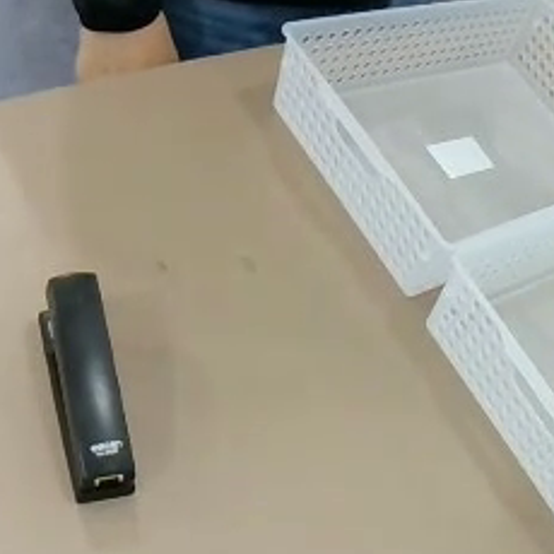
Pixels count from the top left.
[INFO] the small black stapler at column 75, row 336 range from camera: 43 cm
